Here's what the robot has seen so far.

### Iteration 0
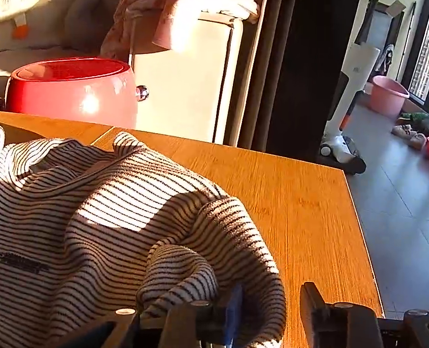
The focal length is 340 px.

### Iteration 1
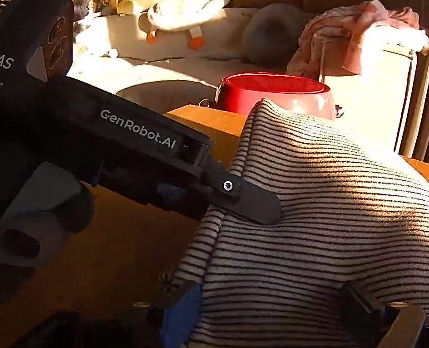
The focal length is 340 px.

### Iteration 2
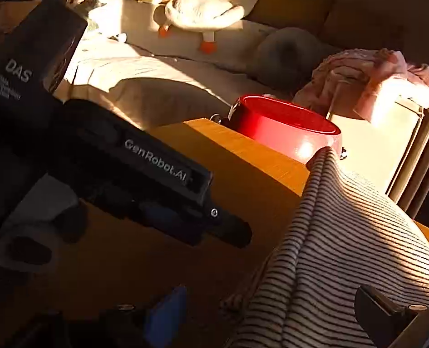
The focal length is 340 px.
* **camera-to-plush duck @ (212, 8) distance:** 160 centimeters
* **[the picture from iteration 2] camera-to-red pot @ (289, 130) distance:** 59 centimeters
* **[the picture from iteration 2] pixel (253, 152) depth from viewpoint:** 51 centimeters
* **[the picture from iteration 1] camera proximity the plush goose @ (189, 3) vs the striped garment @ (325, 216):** the striped garment
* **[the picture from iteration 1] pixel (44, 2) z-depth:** 15 centimeters
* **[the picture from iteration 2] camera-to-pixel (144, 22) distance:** 186 centimeters
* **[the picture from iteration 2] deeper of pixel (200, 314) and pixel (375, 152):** pixel (375, 152)
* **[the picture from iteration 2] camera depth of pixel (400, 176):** 95 centimeters
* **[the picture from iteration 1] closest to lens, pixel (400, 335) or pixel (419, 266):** pixel (400, 335)
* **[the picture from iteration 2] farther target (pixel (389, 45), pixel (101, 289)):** pixel (389, 45)
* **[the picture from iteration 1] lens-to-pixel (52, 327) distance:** 8 centimeters
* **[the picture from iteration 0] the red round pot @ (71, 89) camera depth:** 47 centimeters
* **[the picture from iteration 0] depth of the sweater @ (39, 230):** 17 centimeters
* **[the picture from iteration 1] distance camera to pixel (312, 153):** 20 centimeters
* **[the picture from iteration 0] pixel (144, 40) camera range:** 73 centimeters
